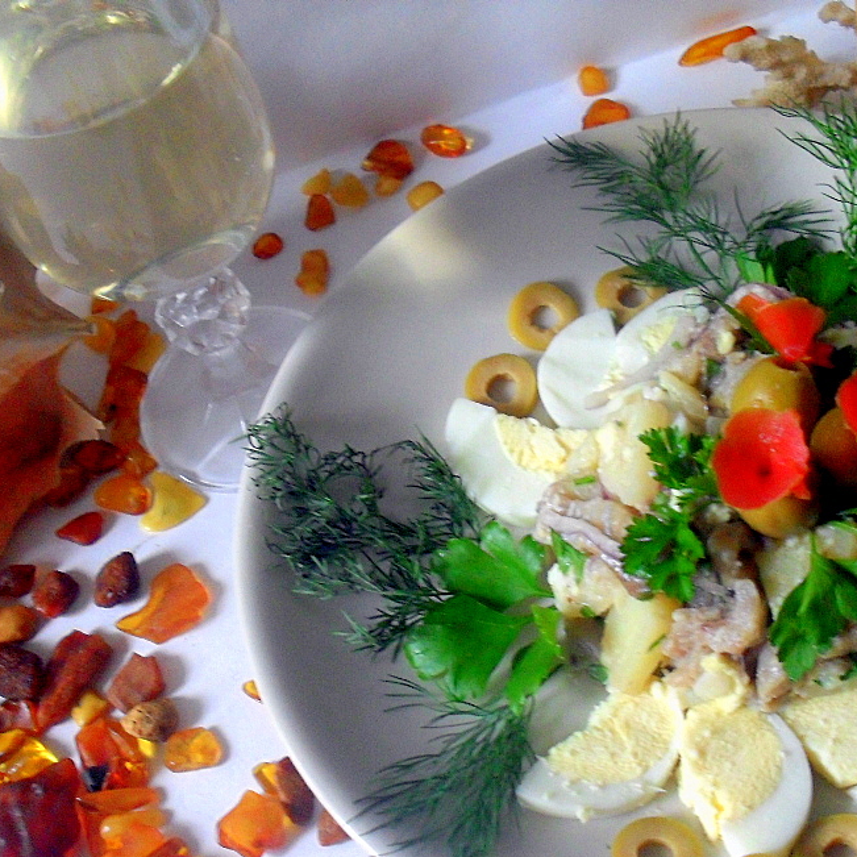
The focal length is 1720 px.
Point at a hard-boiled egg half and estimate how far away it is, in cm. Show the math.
Pixel: (608, 758)
Edges: (532, 808), (679, 710)
Size in pixels = √((679 − 532)² + (808 − 710)²) = 177 px
Actual size ≈ 4.0 cm
Distance = focal length × actual size / size in pixels = 1720 × 4.0 / 177 = 38.9 cm
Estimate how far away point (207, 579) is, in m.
0.46
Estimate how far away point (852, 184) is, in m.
0.43
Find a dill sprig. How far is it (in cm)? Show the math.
Pixel: (675, 211)
Edges: (552, 141), (816, 234)
Size in pixels = √((816 − 552)² + (234 − 141)²) = 280 px
Actual size ≈ 7.3 cm
Distance = focal length × actual size / size in pixels = 1720 × 7.3 / 280 = 44.8 cm
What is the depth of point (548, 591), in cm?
40.6
